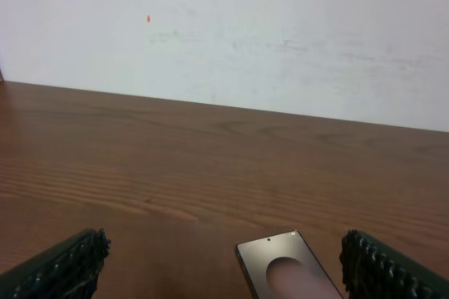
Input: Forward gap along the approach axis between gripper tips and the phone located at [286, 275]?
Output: 0.107 meters more.
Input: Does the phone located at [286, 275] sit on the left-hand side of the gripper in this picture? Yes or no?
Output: no
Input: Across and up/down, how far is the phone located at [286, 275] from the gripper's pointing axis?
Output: It's 0.059 meters right and 0.148 meters down.
